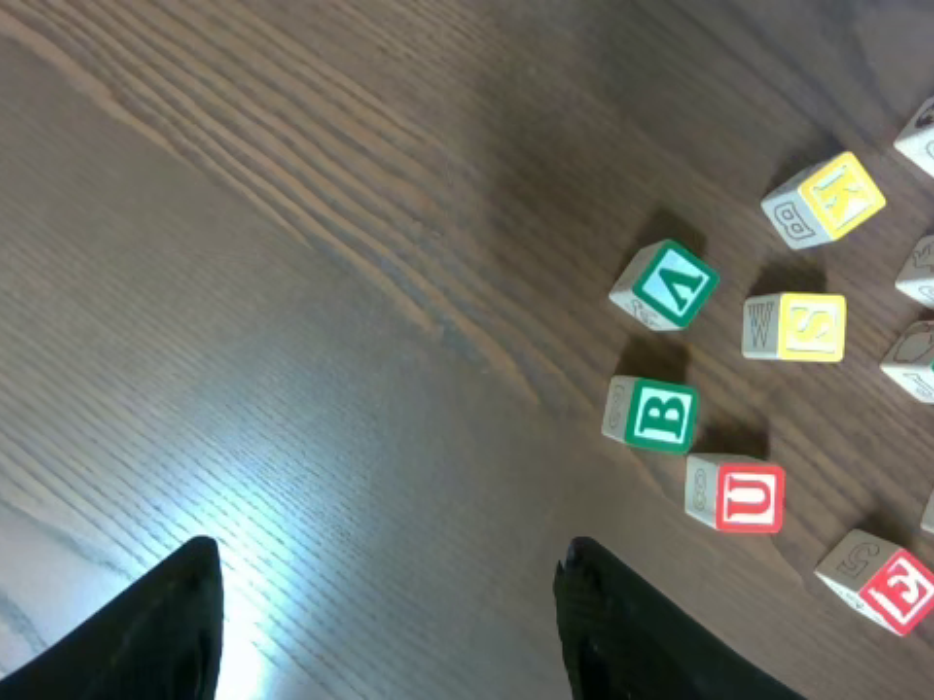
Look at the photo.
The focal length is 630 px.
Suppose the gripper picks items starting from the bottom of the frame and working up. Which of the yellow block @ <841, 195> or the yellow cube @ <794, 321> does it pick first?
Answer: the yellow cube
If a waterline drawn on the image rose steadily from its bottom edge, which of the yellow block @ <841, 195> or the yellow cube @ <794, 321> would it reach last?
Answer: the yellow block
